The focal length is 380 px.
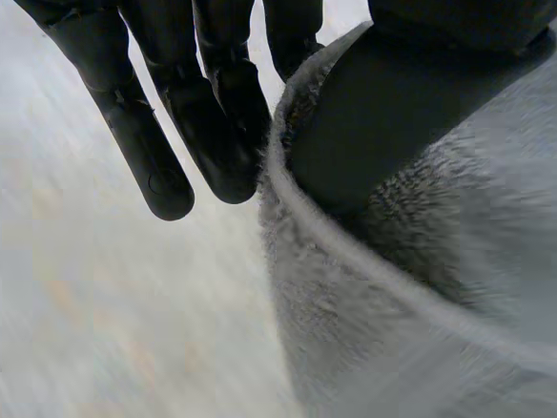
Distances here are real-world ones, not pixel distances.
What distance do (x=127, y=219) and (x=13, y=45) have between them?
0.38m

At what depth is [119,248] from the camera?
0.57m

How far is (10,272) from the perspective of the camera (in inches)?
21.05

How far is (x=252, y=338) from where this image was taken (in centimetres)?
55.5

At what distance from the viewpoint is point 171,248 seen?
57.5cm

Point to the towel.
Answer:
(401,338)

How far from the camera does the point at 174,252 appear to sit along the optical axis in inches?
22.62

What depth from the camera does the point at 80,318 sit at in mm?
529

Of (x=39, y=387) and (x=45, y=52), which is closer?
(x=39, y=387)

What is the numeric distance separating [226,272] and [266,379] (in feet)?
0.54

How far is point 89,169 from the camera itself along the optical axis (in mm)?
594

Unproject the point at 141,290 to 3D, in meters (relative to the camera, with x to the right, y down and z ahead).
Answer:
(-0.203, 0.121, 0.553)

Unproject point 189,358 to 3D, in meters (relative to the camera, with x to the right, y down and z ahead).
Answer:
(-0.128, 0.214, 0.535)

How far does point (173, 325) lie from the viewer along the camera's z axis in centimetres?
54.4

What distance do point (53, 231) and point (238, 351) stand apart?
1.089 feet

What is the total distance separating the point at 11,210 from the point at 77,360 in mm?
248
